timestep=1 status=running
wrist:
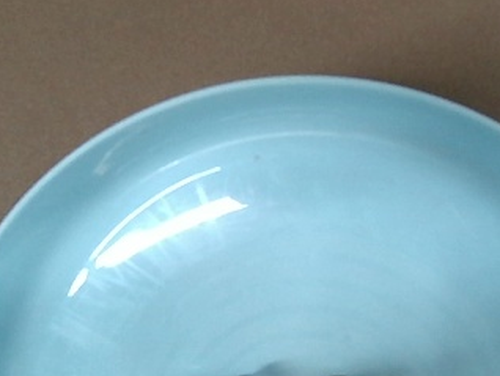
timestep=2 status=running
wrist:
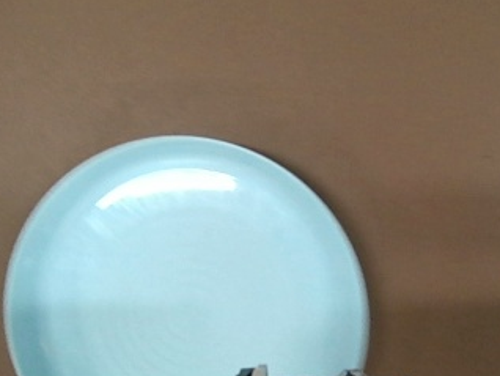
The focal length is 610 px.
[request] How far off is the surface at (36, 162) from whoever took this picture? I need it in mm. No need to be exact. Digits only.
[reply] 339
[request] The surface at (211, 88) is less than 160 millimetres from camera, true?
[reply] No
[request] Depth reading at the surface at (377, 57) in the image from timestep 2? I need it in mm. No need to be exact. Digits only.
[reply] 313
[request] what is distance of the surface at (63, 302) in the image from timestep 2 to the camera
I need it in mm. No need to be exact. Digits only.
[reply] 331
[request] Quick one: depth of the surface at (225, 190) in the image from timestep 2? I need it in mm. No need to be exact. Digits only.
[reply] 318
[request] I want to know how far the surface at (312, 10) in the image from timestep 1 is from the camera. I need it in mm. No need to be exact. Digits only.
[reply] 154
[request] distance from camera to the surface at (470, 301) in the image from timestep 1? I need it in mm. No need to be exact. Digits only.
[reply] 143
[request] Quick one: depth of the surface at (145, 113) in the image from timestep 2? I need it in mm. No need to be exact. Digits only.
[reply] 330
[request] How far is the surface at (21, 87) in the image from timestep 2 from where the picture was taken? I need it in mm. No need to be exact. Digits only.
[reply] 340
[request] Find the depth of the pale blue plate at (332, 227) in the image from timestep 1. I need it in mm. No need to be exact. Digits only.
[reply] 148
